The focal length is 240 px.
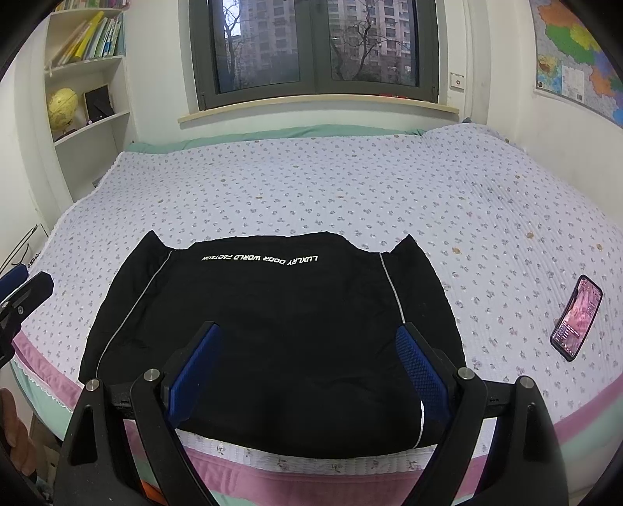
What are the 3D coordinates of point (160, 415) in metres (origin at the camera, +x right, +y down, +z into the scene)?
(-0.048, 0.051, 0.051)

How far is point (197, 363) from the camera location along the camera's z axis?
0.082 meters

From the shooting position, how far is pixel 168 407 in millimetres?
58

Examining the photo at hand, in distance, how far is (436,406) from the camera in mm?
63

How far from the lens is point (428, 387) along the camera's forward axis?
0.238 ft

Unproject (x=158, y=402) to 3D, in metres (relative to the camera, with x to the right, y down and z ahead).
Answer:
(-0.052, 0.050, 0.057)

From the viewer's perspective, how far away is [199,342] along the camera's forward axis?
0.090 m

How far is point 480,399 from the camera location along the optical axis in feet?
0.173

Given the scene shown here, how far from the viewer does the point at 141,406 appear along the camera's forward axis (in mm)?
52

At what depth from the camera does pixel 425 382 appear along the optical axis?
7.6 centimetres

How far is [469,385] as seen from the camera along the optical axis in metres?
0.060
